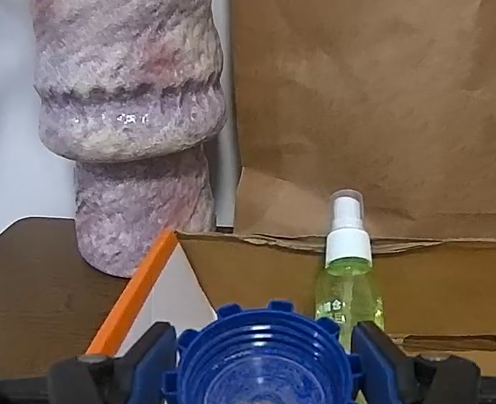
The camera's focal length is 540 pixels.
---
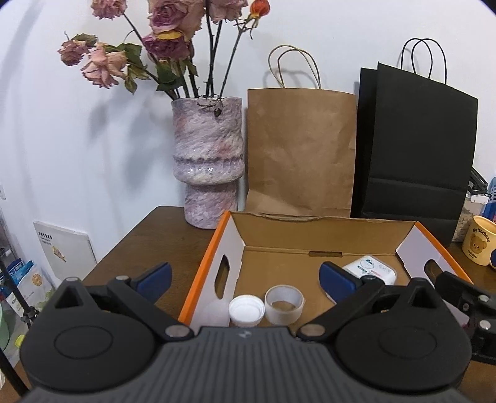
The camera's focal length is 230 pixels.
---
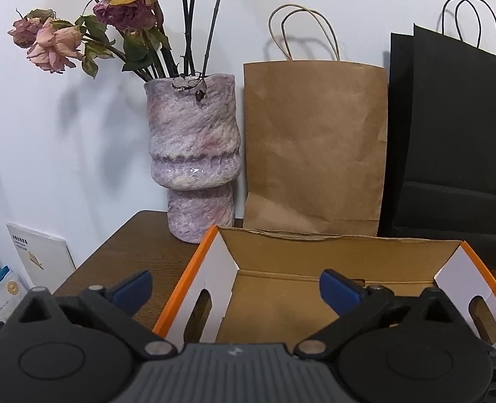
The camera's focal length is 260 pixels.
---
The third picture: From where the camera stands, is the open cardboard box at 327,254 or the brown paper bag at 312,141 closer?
The open cardboard box
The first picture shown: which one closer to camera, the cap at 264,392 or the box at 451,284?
The cap
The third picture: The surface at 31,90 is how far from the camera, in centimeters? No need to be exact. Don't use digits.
Forty-six centimetres
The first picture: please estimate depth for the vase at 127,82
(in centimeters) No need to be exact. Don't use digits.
Thirty-one centimetres
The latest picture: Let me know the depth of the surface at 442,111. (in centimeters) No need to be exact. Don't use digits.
Twenty-four centimetres
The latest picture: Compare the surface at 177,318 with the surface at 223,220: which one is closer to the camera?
The surface at 177,318
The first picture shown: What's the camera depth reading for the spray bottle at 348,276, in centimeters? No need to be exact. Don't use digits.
Twenty-five centimetres
